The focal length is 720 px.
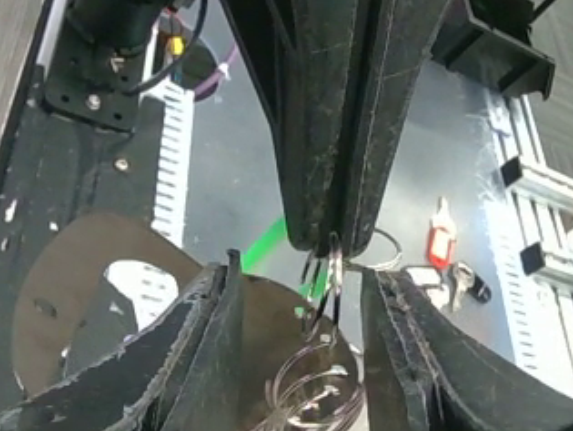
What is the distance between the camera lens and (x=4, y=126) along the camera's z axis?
0.502 metres

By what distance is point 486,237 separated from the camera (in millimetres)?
727

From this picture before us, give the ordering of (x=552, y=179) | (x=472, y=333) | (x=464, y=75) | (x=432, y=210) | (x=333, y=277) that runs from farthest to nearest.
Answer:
(x=464, y=75), (x=552, y=179), (x=432, y=210), (x=472, y=333), (x=333, y=277)

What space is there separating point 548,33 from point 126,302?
3042 millimetres

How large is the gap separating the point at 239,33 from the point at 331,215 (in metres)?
0.048

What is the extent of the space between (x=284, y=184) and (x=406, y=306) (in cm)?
4.5

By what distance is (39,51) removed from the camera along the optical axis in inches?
21.64

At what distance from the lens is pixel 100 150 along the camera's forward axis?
1.743ft

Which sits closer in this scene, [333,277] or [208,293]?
[208,293]

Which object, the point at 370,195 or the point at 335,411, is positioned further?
the point at 335,411

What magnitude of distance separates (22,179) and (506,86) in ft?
1.999

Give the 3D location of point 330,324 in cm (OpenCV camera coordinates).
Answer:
(1.0, 2.3, 15.5)

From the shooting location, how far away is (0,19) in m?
0.545

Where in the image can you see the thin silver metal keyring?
(317,382)

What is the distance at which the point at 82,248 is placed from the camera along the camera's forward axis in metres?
0.474

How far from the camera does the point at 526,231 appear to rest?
76.8cm

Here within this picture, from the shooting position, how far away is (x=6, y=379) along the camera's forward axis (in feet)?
1.380

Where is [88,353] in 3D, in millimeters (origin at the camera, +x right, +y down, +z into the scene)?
(-122, 85, 449)

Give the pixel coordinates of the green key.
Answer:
[264,242]
